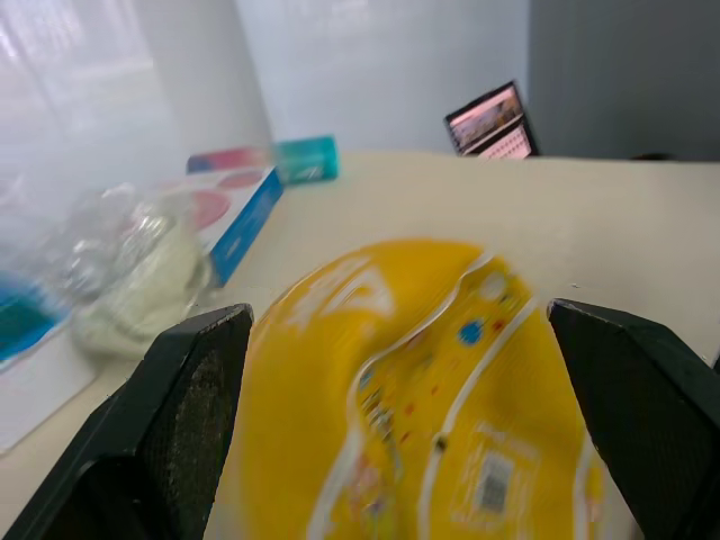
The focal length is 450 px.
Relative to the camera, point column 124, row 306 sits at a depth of thirty-four centimetres.
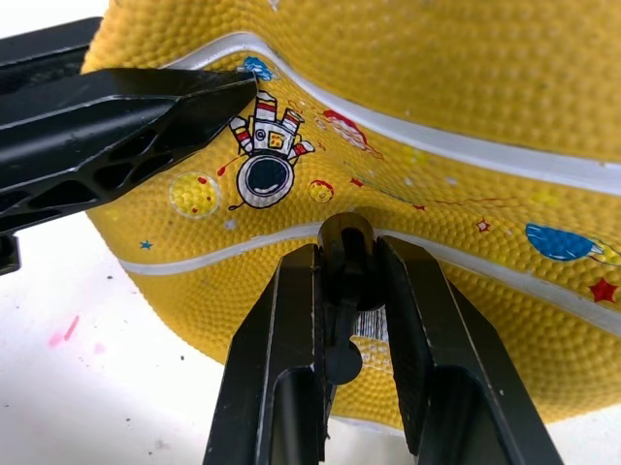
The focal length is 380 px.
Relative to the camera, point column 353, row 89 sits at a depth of six centimetres.
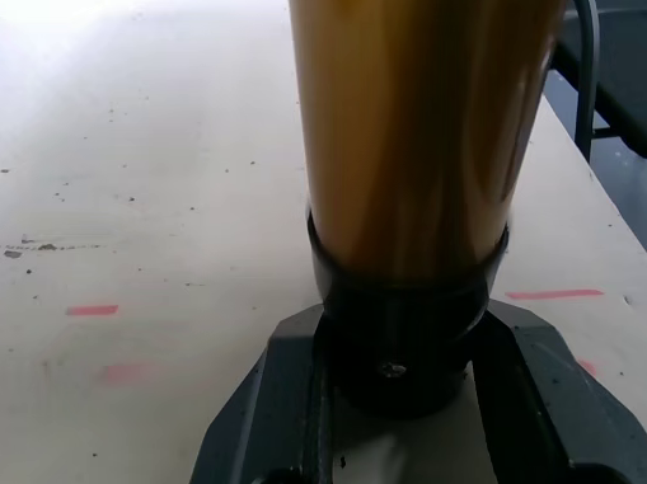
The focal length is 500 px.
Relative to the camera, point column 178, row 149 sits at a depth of sixteen centimetres.
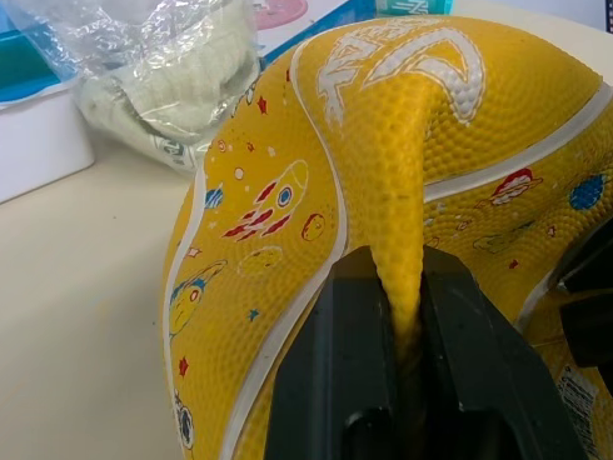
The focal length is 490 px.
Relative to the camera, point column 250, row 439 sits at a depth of ten centimetres.
